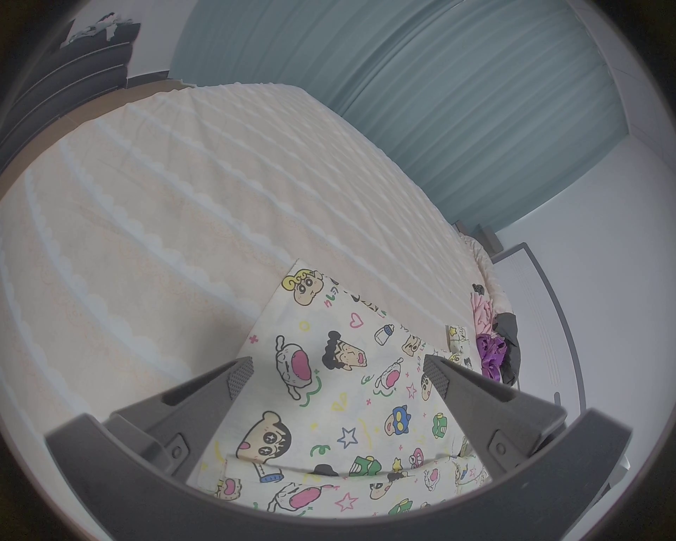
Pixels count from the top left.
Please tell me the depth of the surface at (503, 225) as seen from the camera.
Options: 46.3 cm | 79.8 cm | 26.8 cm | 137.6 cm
137.6 cm
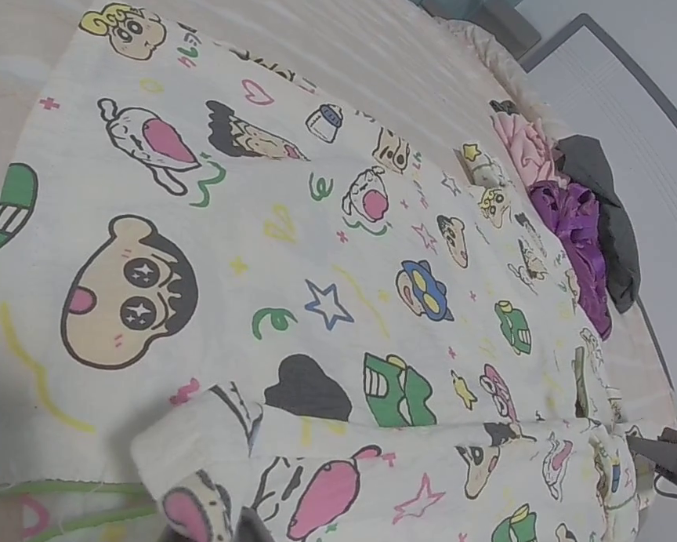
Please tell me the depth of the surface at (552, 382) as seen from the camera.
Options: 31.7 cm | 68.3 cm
31.7 cm
